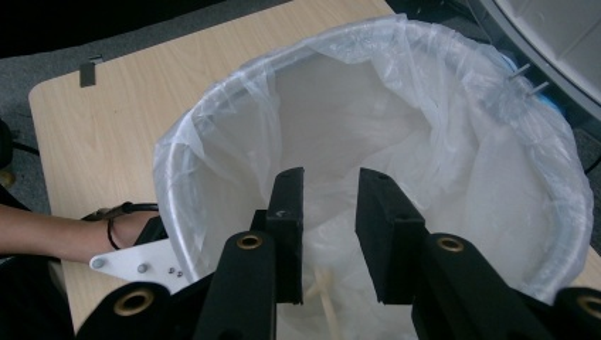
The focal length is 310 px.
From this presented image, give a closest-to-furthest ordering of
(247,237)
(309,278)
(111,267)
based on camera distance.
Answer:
(247,237)
(111,267)
(309,278)

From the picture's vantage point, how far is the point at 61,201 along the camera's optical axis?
1.302ft

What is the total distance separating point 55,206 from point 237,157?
1.078 ft

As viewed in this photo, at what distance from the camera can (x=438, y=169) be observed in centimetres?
23.8

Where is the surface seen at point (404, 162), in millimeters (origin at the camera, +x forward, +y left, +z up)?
(275, -93, 7)

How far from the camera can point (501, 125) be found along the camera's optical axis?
18.4 centimetres

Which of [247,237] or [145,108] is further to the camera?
[145,108]

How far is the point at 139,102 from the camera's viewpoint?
0.460 m

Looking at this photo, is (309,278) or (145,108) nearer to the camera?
(309,278)

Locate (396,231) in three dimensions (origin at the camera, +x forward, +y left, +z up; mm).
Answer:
(72, -22, -14)

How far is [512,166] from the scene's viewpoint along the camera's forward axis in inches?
7.24

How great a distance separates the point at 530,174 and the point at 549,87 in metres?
0.049

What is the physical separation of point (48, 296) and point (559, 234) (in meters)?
0.547

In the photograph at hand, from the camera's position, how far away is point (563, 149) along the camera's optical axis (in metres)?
0.162

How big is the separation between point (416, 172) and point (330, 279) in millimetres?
176

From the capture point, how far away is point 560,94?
6.42 inches

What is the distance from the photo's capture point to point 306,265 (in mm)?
373

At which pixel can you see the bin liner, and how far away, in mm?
(424, 128), 233 mm
